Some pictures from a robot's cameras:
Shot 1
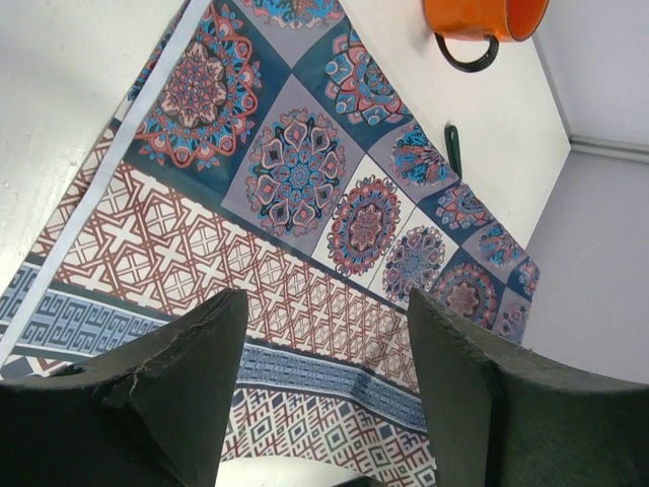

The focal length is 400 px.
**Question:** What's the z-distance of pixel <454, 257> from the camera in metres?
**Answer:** 0.560

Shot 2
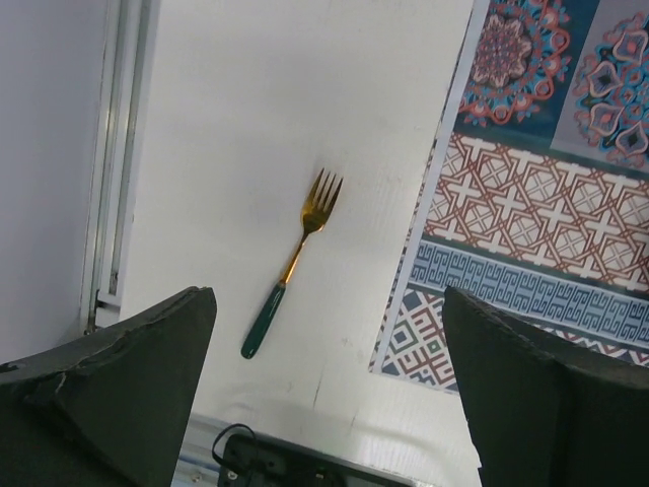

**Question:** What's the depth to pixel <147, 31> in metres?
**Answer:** 0.348

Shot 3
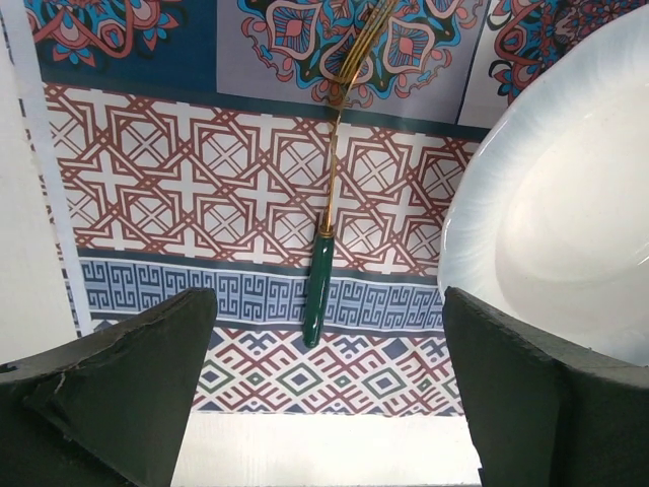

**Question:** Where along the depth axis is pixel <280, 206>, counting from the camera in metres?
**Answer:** 0.210

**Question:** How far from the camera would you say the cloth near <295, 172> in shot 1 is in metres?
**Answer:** 0.338

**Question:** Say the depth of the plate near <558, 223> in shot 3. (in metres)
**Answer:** 0.222

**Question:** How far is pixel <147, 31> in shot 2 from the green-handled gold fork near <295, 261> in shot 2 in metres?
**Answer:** 0.241

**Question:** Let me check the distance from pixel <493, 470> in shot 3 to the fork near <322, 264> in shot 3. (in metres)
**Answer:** 0.139

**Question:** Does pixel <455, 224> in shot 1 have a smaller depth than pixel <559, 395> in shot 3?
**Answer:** no

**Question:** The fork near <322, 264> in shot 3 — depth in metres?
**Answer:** 0.224

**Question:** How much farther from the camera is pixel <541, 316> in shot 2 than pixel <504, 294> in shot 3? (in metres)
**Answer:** 0.114

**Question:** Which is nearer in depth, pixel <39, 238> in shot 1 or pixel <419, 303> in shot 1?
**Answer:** pixel <419, 303> in shot 1

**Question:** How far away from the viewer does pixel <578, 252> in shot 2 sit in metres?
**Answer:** 0.320

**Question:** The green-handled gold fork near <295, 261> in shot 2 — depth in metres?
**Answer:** 0.353

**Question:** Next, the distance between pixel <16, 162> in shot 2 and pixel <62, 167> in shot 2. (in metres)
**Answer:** 0.046

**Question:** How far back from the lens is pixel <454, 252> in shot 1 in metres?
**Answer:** 0.554

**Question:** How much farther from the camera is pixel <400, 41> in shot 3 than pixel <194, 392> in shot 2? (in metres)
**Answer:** 0.043

